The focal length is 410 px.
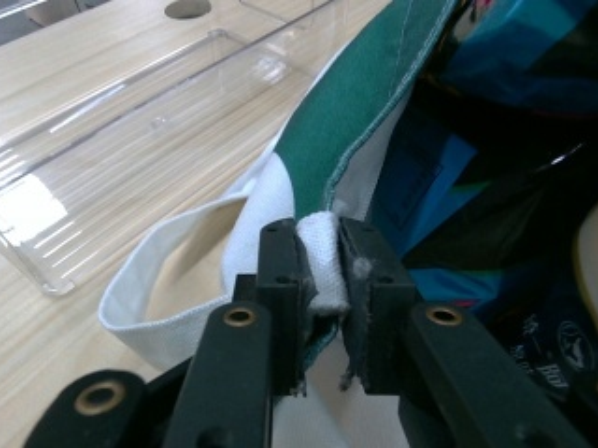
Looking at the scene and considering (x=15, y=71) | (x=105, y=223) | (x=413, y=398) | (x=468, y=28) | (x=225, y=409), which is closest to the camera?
(x=225, y=409)

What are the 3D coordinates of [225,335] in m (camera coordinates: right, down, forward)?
(-0.012, 0.018, 0.065)

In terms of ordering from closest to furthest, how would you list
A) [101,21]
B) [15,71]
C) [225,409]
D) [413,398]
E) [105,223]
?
[225,409], [413,398], [105,223], [15,71], [101,21]

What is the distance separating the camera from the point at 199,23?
0.393m

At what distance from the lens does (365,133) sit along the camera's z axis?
11.1cm

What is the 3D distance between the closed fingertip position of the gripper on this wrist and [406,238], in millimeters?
46

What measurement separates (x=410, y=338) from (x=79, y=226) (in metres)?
0.229

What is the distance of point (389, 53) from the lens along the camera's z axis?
107mm

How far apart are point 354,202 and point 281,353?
0.207 ft

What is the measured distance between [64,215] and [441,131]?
8.76 inches

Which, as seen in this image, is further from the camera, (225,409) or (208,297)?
(208,297)

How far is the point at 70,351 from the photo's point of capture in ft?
0.635

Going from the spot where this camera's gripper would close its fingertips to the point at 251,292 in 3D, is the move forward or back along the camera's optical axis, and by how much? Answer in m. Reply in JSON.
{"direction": "back", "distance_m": 0.031}

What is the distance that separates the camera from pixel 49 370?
7.41 inches

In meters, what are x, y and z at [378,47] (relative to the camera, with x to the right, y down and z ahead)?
(0.022, -0.048, 0.111)

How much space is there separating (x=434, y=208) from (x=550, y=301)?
0.144ft

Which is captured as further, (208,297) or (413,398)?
(208,297)

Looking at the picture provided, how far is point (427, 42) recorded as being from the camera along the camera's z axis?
0.318 ft

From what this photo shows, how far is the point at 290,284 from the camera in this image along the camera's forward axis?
0.250 ft

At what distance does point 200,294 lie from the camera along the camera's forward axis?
0.215m

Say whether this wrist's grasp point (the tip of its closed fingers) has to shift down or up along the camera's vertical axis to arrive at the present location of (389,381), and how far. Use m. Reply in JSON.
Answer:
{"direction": "down", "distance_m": 0.023}

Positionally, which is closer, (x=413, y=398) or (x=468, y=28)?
(x=413, y=398)

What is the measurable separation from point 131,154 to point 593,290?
0.882ft

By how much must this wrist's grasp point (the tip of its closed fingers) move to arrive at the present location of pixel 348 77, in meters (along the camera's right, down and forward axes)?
(0.009, -0.050, 0.005)

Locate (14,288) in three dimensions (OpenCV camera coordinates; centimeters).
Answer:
(-15.5, 3.5, 21.4)

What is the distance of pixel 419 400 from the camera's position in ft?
0.227

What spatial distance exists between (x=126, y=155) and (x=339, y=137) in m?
0.210
